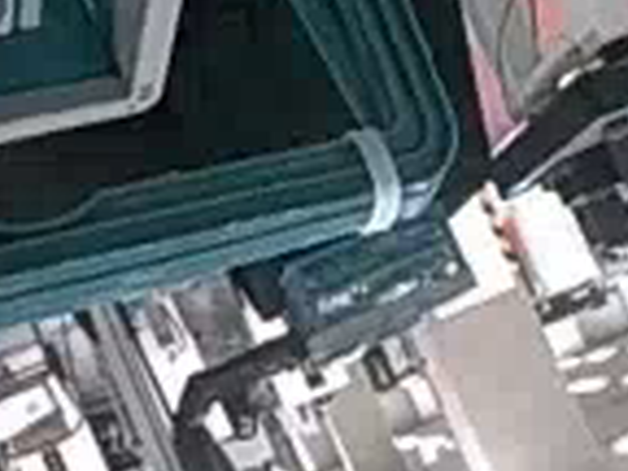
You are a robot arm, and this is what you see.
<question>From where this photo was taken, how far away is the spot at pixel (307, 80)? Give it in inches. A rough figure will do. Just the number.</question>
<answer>95</answer>
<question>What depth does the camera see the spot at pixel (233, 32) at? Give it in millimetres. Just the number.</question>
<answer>2428</answer>
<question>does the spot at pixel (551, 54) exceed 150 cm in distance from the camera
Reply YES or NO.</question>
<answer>YES.</answer>
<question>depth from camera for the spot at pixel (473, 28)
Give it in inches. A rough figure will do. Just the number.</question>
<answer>98</answer>
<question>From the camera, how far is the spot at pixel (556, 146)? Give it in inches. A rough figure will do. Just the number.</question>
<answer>83</answer>
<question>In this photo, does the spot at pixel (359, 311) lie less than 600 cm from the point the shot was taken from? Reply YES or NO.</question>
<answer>YES.</answer>
